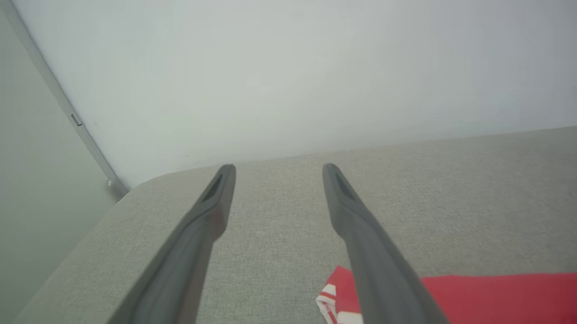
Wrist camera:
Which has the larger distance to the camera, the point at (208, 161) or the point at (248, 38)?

the point at (208, 161)

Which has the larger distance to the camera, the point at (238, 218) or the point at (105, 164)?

the point at (105, 164)

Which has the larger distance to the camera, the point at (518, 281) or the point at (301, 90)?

the point at (301, 90)

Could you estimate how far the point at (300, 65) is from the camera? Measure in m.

0.532 metres

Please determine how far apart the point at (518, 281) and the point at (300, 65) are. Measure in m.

0.510 metres

